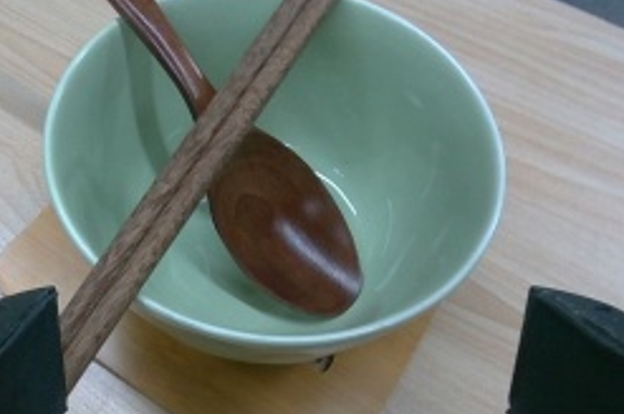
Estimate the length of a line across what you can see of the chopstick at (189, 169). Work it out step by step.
Physical span ≈ 1.1 cm
Endpoints: (173, 158), (211, 184)
Span in the image = √((211 - 173)² + (184 - 158)²) = 46 px
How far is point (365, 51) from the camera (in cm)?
17.7
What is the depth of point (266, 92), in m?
0.15
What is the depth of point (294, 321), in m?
0.18
